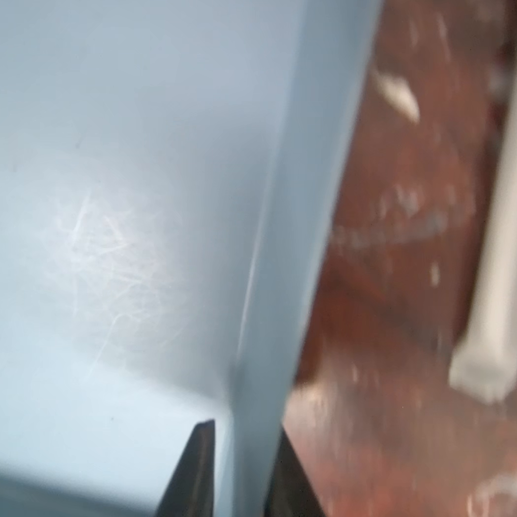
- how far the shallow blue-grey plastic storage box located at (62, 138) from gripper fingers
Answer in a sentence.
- It measures 9 centimeters.
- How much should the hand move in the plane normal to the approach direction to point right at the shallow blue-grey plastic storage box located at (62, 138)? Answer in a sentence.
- Move the gripper 5 centimeters to the left and 7 centimeters up.
